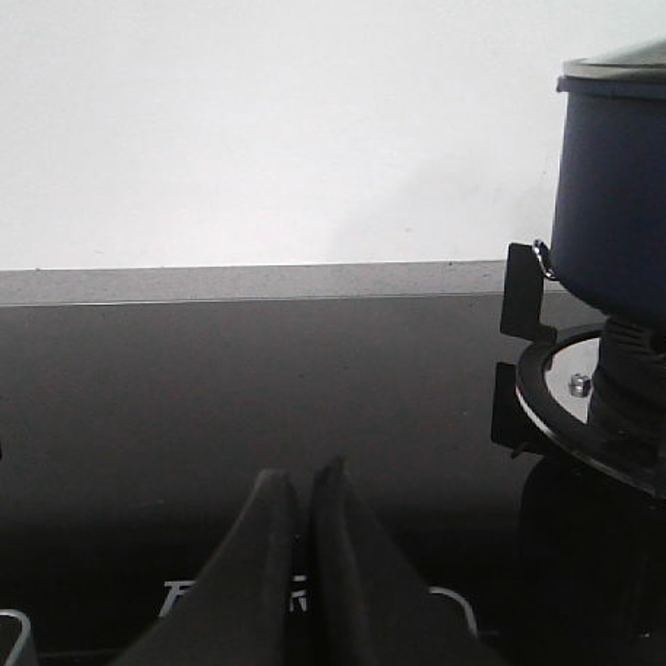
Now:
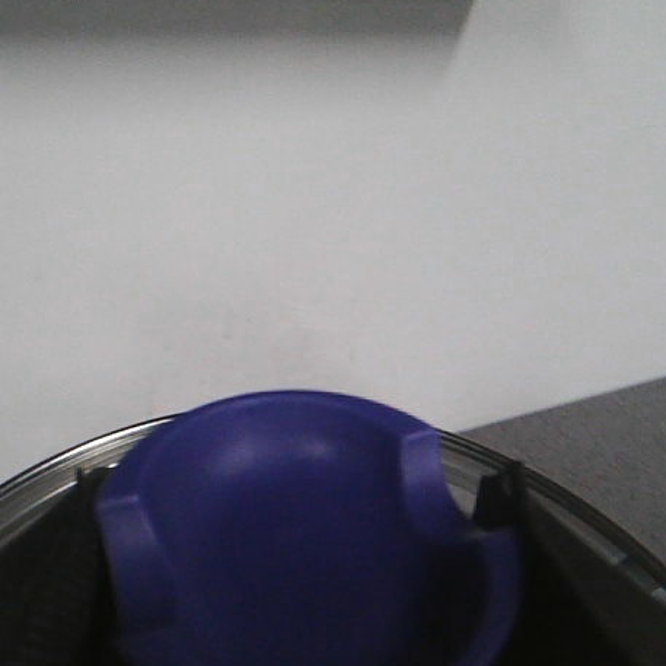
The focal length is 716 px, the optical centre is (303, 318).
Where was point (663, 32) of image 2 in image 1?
out of view
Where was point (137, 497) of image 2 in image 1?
on the gripper
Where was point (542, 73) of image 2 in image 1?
out of view
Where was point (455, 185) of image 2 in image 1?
out of view
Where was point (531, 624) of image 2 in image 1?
on the gripper
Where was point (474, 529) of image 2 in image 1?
on the gripper
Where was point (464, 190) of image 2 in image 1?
out of view
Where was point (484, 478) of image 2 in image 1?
on the gripper
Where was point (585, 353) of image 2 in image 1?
out of view
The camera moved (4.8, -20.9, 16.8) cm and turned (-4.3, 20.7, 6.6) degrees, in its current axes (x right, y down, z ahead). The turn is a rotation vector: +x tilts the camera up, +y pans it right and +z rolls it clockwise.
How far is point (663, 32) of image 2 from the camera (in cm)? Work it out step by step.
In image 1: out of view, so can't triangulate
Depth by eye ≈ 42.9 cm
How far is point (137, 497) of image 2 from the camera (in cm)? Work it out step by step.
In image 1: it moves with the camera, so can't triangulate
Depth by eye ≈ 10.1 cm
